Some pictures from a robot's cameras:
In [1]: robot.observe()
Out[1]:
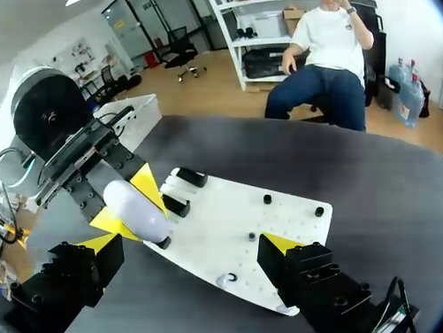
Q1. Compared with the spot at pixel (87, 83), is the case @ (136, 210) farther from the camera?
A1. no

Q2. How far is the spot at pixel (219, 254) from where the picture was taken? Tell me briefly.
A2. That's 9.4 inches.

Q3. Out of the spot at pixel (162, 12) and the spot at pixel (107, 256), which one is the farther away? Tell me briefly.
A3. The spot at pixel (162, 12), by depth.

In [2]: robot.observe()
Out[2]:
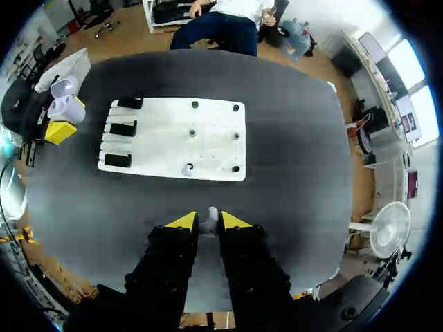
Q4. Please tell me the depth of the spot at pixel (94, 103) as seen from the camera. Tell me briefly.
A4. 10.3 inches, roughly.

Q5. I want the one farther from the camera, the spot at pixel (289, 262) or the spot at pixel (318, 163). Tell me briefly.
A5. The spot at pixel (318, 163) lies farther out.

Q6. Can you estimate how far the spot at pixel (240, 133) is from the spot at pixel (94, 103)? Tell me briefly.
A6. Estimated: 14.6 inches.

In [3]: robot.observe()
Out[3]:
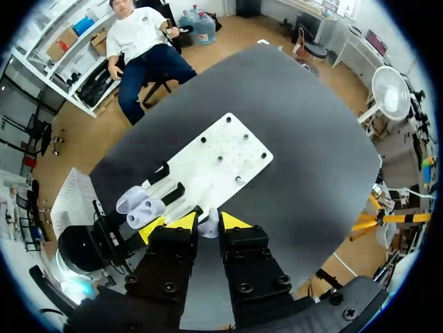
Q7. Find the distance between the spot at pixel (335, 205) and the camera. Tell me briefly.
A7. 10.9 inches or so.

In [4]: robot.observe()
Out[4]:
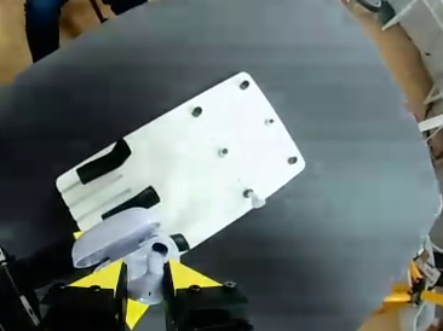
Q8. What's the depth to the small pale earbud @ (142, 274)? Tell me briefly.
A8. I'd say 4.2 inches.

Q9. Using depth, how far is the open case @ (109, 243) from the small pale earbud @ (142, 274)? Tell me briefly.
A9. Close to 0.8 inches.

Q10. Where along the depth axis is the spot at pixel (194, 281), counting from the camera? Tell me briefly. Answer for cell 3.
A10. Roughly 10.9 inches.

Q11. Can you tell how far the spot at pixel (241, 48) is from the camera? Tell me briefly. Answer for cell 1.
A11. 71.7 inches.

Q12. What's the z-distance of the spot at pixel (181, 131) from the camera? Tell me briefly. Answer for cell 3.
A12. About 14.5 inches from the camera.

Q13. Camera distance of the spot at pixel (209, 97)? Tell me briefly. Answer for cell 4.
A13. That's 13.0 inches.

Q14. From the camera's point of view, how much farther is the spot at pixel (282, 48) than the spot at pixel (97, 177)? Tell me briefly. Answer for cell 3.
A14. Around 39.2 inches deeper.

